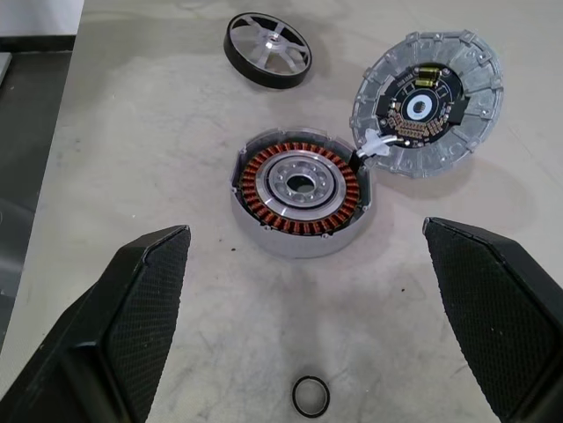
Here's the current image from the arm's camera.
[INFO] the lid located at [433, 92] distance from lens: 21 centimetres
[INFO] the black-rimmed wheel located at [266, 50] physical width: 8 centimetres
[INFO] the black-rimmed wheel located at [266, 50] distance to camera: 31 centimetres
